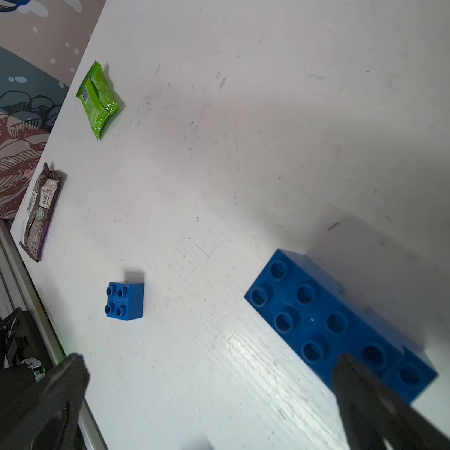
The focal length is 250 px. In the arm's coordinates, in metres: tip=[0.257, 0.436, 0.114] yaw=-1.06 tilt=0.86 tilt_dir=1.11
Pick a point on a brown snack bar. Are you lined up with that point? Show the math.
Brown snack bar: pixel (40, 210)
Where the gripper would land if it went straight down: (289, 328)
Gap right in the image ≈ -0.341 m
Gap up in the image ≈ 0.120 m
Image right, in the arm's axes = (cos(yaw), sin(yaw)) = (cos(-1.06), sin(-1.06)) = (0.489, -0.872)
Image up, in the arm's axes = (-sin(yaw), cos(yaw)) = (0.872, 0.489)
Move = gap right × image right + gap up × image up = -0.341 × (0.489, -0.872) + 0.120 × (0.872, 0.489) = (-0.062, 0.356) m
New position = tip + move = (0.257, 0.436) + (-0.062, 0.356) = (0.195, 0.792) m
Distance to move = √((-0.062)² + 0.356²) = 0.361 m
Lined up (within 0.02 m)? 0.361 ≥ 0.02, so no
